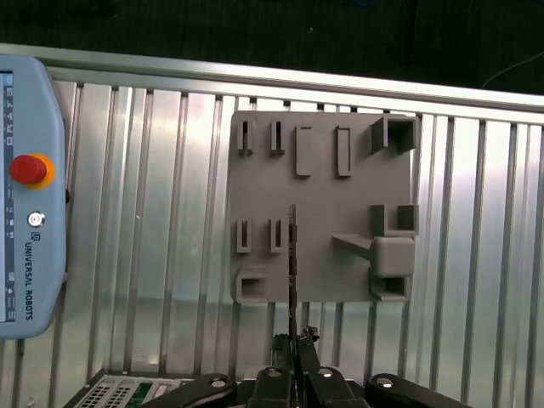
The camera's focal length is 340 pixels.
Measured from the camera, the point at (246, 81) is 39.3 cm away.
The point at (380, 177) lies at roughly 38.9 cm from the camera.
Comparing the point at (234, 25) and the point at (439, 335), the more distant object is the point at (234, 25).
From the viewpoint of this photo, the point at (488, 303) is 39.8 cm away.
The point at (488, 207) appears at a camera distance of 40.0 cm.
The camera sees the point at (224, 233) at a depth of 38.6 cm.
